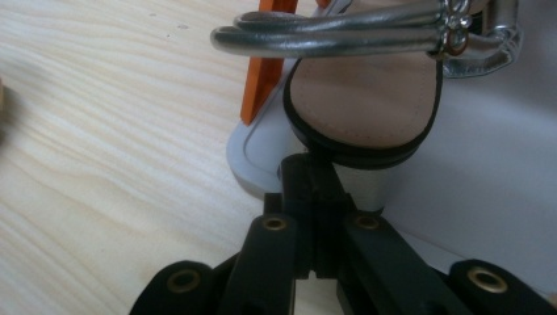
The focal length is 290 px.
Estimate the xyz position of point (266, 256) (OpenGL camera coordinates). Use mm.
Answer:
(-2, -21, -61)

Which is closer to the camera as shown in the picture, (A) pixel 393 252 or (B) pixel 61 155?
(A) pixel 393 252

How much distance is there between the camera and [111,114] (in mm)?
179

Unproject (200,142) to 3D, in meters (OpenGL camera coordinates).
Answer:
(-0.044, 0.009, -0.165)

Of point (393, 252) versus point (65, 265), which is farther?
point (65, 265)

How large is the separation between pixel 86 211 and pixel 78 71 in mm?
110

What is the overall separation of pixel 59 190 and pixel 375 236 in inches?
6.74

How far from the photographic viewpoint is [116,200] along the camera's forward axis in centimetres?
15.3

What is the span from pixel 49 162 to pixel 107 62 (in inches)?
3.14

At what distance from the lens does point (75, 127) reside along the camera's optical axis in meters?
0.177

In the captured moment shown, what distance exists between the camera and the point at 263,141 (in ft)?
0.495

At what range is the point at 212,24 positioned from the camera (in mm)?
209

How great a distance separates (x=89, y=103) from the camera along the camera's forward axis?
0.185 m

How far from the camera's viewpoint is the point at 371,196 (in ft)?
0.339

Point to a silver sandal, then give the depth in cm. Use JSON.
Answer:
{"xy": [368, 99], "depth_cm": 8.7}

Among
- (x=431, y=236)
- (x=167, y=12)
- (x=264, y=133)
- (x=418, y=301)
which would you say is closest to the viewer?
(x=418, y=301)

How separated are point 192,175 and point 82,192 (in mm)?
62

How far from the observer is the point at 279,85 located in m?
0.164
